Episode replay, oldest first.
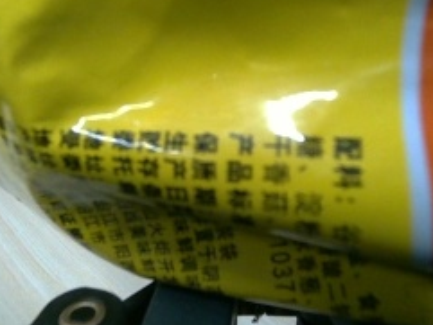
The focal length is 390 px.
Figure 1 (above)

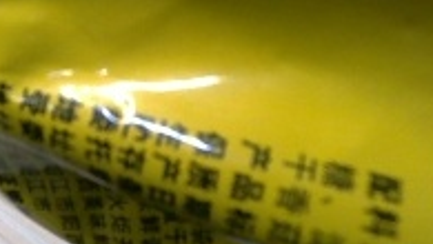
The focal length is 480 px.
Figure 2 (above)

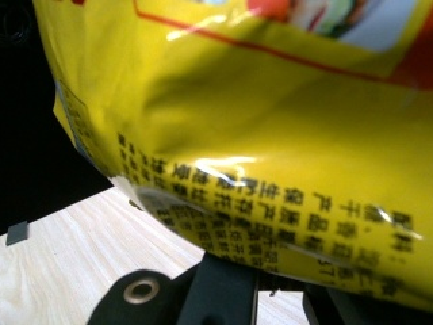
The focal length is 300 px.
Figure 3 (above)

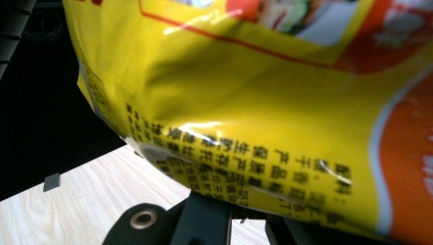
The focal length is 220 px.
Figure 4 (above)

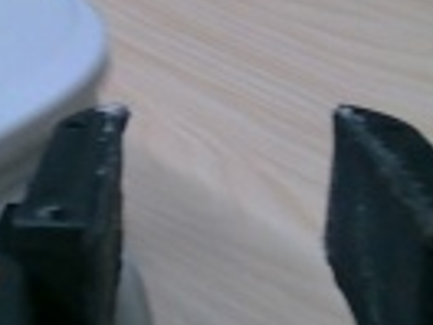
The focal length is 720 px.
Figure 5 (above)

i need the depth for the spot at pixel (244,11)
I'd estimate 14.1 inches.
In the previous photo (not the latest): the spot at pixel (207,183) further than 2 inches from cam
yes
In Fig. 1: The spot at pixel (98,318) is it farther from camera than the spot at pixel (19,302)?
no
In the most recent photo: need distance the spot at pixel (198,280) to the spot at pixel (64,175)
Roughly 6.5 inches.
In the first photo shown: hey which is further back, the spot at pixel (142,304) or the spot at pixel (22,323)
Probably the spot at pixel (22,323).
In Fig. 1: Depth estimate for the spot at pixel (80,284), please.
The spot at pixel (80,284) sits about 8.6 inches away.
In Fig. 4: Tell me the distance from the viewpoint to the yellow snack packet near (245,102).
About 2.2 inches from the camera.
